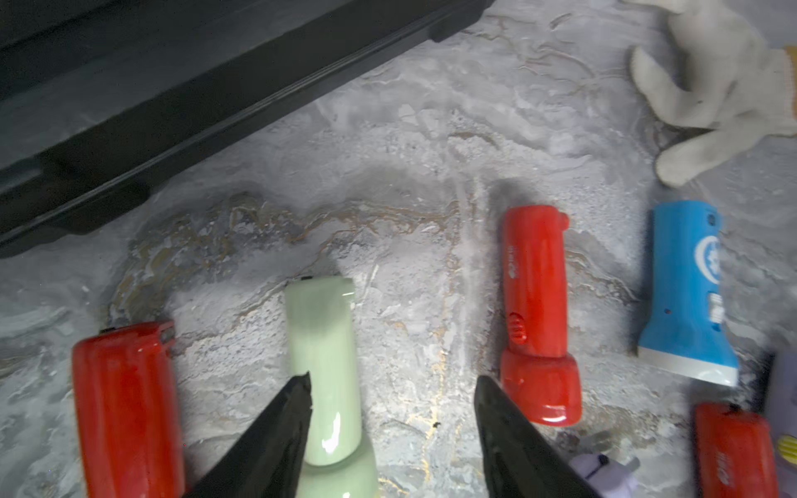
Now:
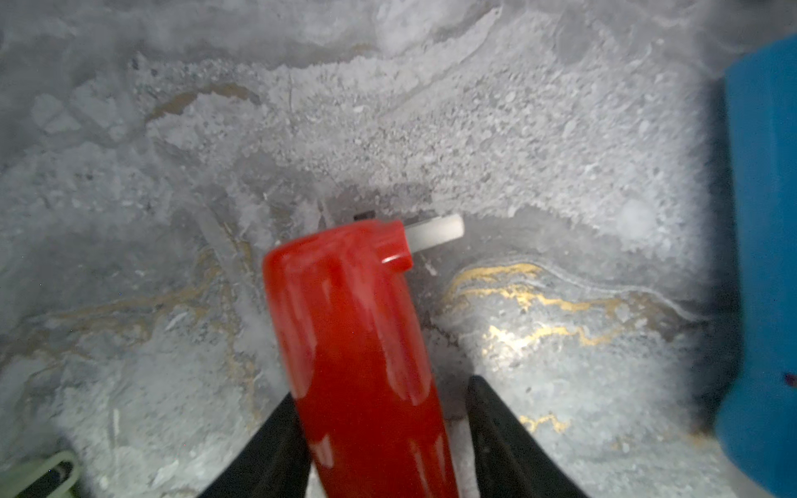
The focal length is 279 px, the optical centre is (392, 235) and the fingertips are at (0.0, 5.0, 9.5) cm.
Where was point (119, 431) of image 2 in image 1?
[374, 278]
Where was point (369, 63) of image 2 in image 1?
[543, 154]
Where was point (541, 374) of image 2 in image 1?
[578, 306]
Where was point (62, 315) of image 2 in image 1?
[370, 205]
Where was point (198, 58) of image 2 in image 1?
[479, 122]
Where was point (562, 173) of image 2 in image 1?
[599, 223]
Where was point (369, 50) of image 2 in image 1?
[544, 149]
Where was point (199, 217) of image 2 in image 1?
[457, 185]
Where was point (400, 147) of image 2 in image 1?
[546, 189]
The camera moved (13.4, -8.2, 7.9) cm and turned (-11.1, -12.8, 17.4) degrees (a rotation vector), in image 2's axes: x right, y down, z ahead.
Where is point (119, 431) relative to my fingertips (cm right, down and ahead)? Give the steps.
Match in image 1: (374, 278)
Lens distortion: small
Corrected for the turn = (374, 278) rotated by (11.1, 12.8, -17.4) degrees = (441, 218)
Shift in x = 441 - 119 = 322 px
Pixels from centre = 441 - 392 = 49 px
Depth = (focal length * move right - pixels from centre * move ahead) / shift = (279 * 13.4 - 49 * 7.9) / 322 = (3738.6 - 387.1) / 322 = 3351.5 / 322 = 10.4 cm
Right of the camera ~ -10.2 cm
Down from the camera ~ 6.9 cm
Offset = (right, down, depth) - fingertips = (-10.2, 6.9, 10.4) - (0.0, 5.0, 9.5) = (-10.2, 1.9, 0.9) cm
Between the fingers? no
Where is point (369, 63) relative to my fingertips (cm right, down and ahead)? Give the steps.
Match in image 1: (543, 154)
Lens distortion: small
Corrected for the turn = (543, 154) rotated by (11.1, 12.8, -17.4) degrees = (607, 5)
Shift in x = 607 - 369 = 238 px
Pixels from centre = 607 - 392 = 215 px
Depth = (focal length * move right - pixels from centre * move ahead) / shift = (279 * 13.4 - 215 * 7.9) / 238 = (3738.6 - 1698.5) / 238 = 2040.1 / 238 = 8.6 cm
Right of the camera ~ -0.7 cm
Down from the camera ~ -4.9 cm
Offset = (right, down, depth) - fingertips = (-0.7, -4.9, 8.6) - (0.0, 5.0, 9.5) = (-0.7, -9.9, -0.9) cm
Between the fingers? no
